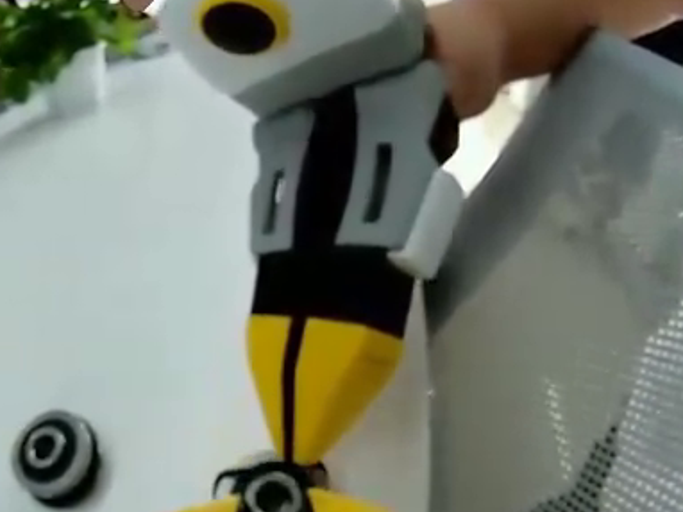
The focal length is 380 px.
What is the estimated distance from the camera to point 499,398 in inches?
6.97

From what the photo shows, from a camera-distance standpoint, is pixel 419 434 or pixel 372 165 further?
pixel 419 434

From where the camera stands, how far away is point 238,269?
227 mm

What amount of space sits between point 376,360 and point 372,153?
0.060m

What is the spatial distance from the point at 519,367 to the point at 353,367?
0.394ft

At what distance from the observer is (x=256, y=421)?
0.151m

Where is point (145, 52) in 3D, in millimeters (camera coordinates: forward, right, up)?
(1085, -632, 758)

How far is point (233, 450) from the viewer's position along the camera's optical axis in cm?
13.8

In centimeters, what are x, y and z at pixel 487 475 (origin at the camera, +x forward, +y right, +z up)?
(15.2, 7.6, -9.9)

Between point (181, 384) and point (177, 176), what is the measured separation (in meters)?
0.227

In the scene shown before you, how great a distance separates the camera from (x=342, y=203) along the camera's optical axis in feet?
0.405

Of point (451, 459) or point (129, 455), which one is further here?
point (451, 459)

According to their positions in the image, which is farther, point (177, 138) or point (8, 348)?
point (177, 138)

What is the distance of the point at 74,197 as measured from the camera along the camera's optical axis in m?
0.304

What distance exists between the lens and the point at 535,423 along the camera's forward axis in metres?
0.156

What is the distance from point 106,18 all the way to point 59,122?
0.728 ft

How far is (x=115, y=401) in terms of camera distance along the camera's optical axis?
14.8 centimetres
